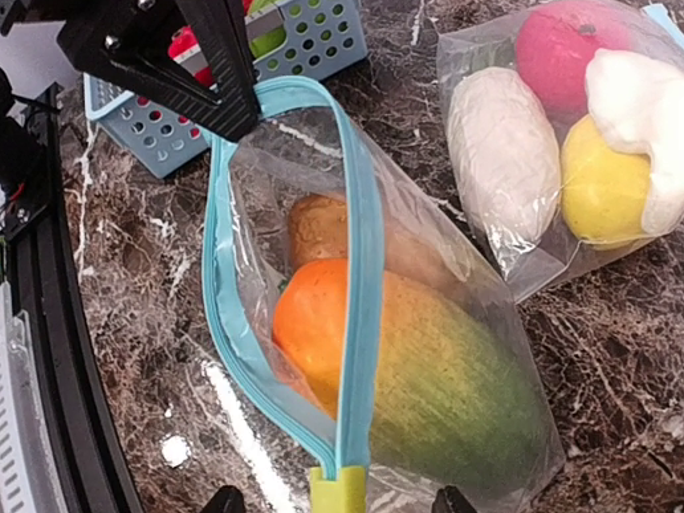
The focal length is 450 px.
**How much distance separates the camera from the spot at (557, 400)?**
7.1 inches.

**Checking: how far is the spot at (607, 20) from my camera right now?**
8.0 inches.

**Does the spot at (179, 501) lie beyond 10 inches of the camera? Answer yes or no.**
No.

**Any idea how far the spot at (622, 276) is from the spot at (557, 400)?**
2.9 inches.

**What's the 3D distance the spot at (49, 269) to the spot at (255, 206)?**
10.4 inches.

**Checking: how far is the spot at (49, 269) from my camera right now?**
12.7 inches.

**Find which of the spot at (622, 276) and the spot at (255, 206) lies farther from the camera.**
The spot at (622, 276).

